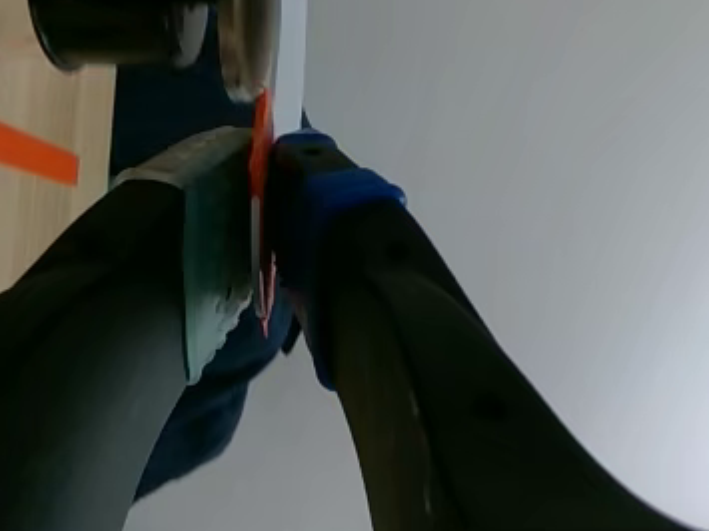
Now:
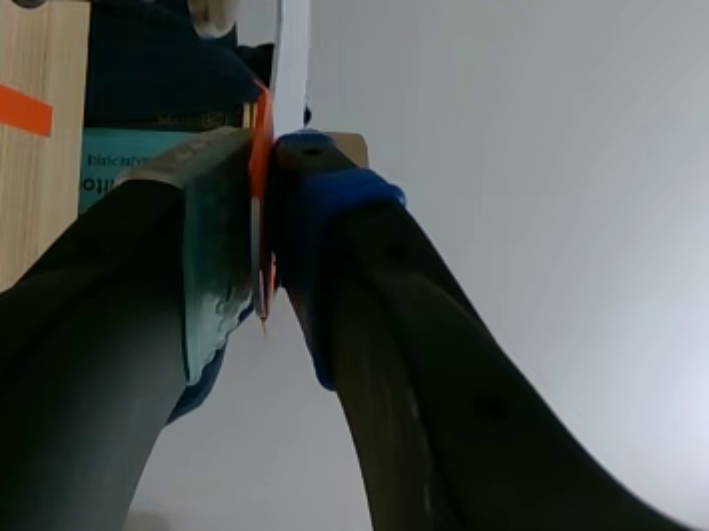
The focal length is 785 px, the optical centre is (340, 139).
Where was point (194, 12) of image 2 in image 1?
[226, 77]
